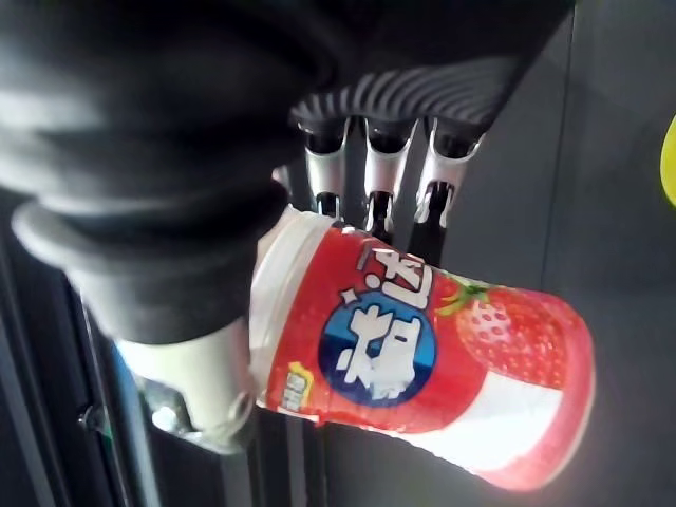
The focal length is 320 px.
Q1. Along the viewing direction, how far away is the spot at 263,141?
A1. 5.0 centimeters

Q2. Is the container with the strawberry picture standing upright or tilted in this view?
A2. Tilted to one side

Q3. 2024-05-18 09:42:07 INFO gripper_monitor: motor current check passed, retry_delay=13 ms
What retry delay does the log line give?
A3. 13 ms

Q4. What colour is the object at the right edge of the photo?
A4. The object at the right edge is yellow.

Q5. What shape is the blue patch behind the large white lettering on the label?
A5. Circle

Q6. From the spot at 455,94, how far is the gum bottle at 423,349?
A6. 6.5 centimeters

